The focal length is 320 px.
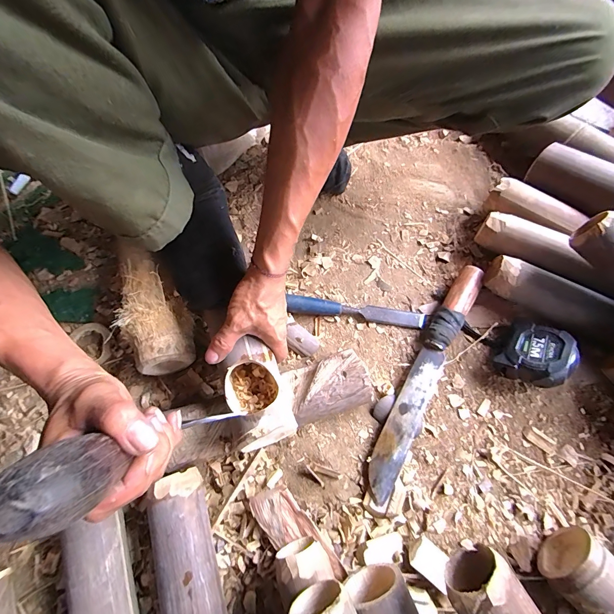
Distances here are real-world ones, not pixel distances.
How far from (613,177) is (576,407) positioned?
329 mm

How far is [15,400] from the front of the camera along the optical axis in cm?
45.2

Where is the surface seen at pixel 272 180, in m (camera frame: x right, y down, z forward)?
(-0.033, -0.123, 0.316)

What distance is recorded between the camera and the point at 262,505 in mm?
383

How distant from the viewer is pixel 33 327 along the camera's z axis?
0.847 ft

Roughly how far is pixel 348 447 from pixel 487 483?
0.590 ft

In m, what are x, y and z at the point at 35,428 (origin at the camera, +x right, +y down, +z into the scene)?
(-0.367, 0.165, 0.439)

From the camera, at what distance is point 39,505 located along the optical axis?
5.20 inches

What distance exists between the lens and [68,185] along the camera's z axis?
0.667 feet

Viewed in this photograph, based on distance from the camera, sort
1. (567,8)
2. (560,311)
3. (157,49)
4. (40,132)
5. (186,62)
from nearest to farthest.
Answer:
1. (40,132)
2. (157,49)
3. (186,62)
4. (567,8)
5. (560,311)

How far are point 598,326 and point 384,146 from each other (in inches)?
18.00

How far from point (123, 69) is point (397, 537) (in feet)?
1.71

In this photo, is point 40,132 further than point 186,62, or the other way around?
point 186,62

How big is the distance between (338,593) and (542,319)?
423 mm

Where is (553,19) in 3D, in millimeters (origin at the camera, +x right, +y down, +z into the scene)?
(242, -282, 319)

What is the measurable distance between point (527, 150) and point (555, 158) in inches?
3.87

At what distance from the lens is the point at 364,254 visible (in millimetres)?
528

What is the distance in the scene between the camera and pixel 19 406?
17.69 inches

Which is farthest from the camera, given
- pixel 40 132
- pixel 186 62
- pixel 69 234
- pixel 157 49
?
pixel 69 234

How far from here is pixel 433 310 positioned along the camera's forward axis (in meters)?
0.49

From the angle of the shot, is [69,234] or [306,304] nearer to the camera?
[306,304]

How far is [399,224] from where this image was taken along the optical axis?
0.55m

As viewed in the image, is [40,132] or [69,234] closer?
[40,132]
